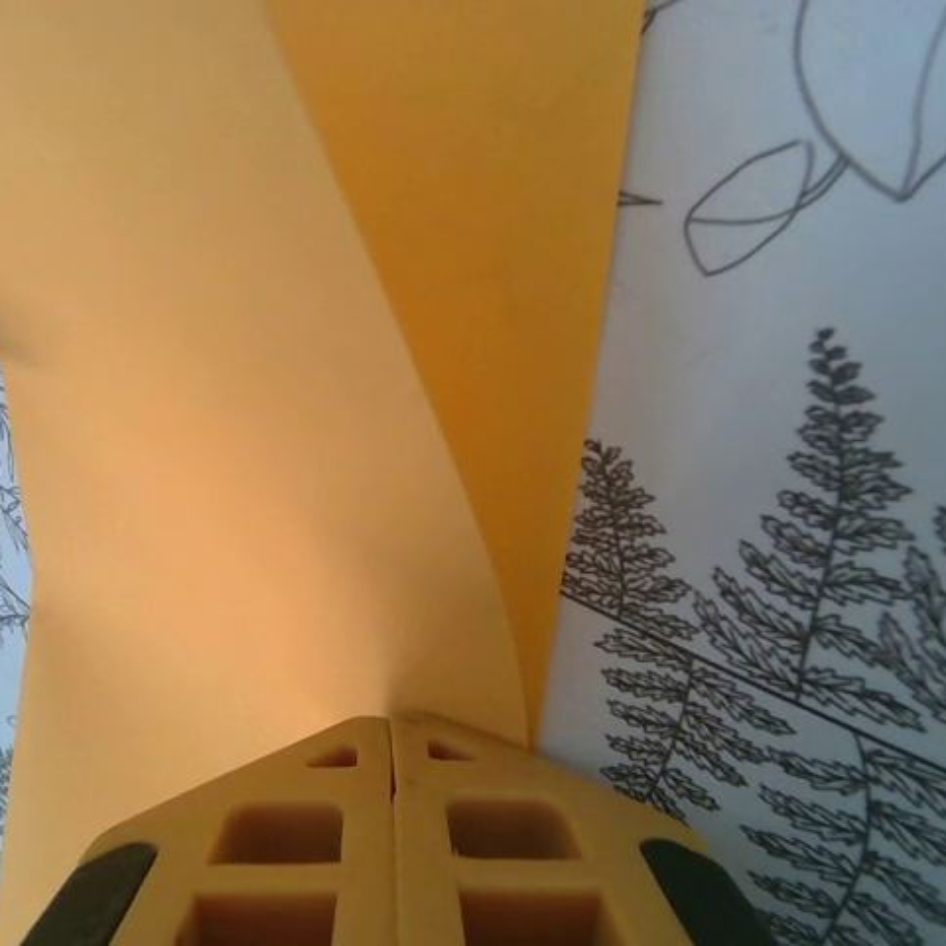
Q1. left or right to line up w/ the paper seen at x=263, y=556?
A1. left

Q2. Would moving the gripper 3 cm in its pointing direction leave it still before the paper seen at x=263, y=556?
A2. Nope.

